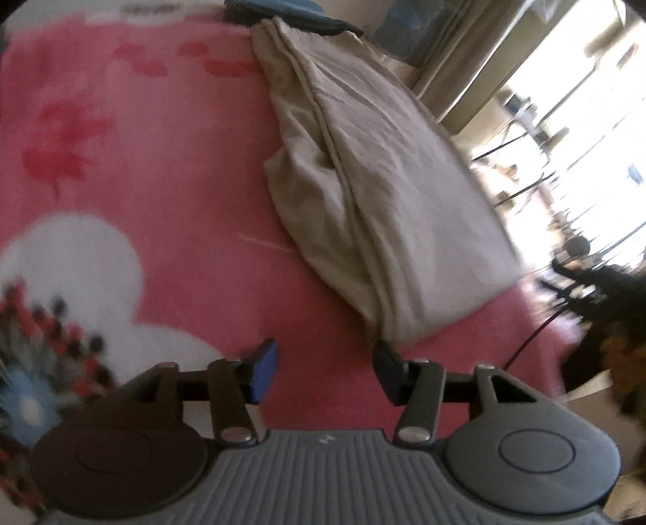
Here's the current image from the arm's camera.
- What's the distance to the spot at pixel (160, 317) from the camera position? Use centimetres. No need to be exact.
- Maybe 14cm.
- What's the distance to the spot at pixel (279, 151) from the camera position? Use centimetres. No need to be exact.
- Maybe 22cm.
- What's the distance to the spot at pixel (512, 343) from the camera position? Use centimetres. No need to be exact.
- Maybe 24cm.
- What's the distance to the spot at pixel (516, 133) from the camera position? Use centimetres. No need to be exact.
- Maybe 143cm.
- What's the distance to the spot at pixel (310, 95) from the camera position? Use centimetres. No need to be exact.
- Maybe 25cm.
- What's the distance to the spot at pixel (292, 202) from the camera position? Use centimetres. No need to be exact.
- Maybe 20cm.
